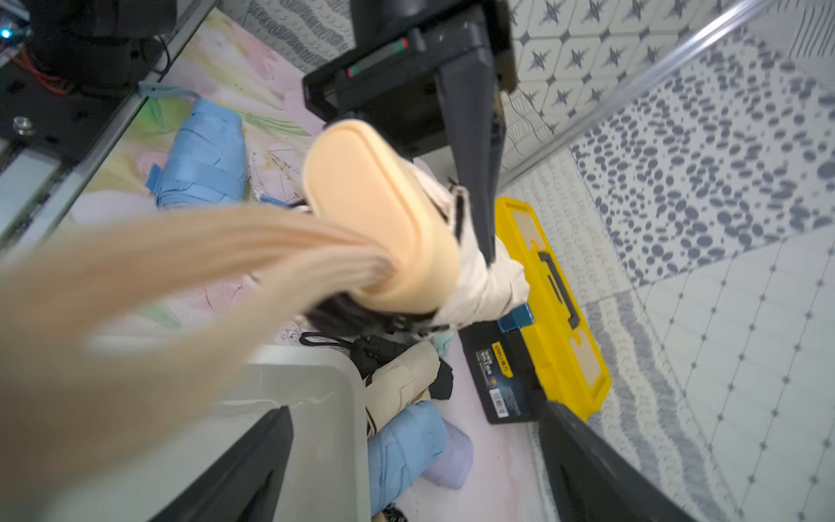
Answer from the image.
Q1. Which way, and how far, should the hand shift sideways to be centered on the yellow-and-black toolbox seen at [551, 294] (centimetres)? Round it. Count left as positive.
A1. -22

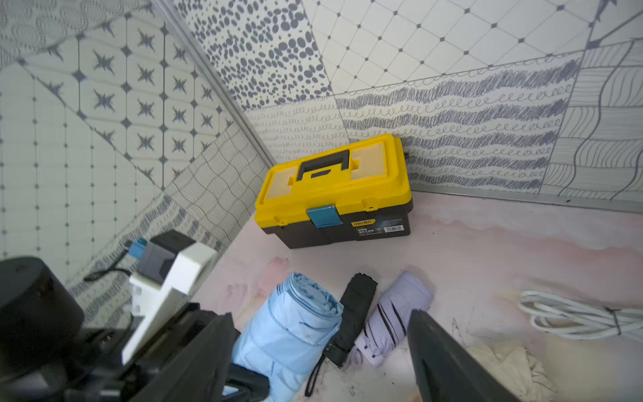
Q2. Which way, and how far, should the hand shift sideways to be centered on the yellow-and-black toolbox seen at [334, 187] (centimetres)? Round it. Use signs: + is left.
A2. -3

